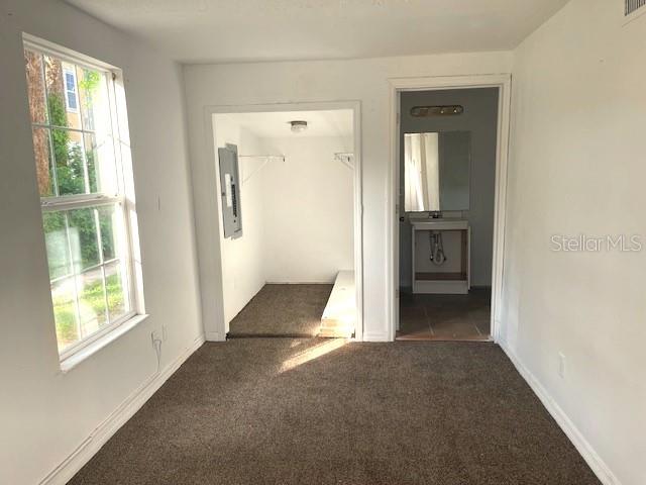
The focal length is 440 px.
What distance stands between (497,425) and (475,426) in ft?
0.39

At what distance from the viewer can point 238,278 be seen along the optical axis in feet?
15.1

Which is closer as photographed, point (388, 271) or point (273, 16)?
point (273, 16)

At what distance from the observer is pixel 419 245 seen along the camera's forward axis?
527cm

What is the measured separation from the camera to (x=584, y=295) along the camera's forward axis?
2160 mm

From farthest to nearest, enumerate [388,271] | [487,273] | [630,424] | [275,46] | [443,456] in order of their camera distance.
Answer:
[487,273] > [388,271] > [275,46] > [443,456] > [630,424]

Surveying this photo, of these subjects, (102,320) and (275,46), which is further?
(275,46)

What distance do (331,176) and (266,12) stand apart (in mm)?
3185

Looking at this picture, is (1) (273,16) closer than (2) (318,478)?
No

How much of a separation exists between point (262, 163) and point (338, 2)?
3.29 metres

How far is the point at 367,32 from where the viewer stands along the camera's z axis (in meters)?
2.77

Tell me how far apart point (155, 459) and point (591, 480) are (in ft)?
6.79

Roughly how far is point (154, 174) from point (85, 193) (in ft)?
2.09

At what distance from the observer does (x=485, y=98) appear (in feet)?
16.5

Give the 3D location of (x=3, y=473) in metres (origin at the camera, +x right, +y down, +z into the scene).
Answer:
(-1.26, 0.91, 1.73)

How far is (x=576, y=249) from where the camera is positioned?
224cm

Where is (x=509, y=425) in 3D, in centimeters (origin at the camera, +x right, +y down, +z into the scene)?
(103, 101, 243)

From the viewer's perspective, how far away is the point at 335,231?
18.4 ft

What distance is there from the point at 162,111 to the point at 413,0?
1.87 metres

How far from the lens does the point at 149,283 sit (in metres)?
2.91

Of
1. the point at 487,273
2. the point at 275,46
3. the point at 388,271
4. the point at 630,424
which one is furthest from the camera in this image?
the point at 487,273

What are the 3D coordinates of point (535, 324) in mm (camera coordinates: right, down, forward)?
(1365, 528, 2828)

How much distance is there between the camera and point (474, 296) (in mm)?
4949
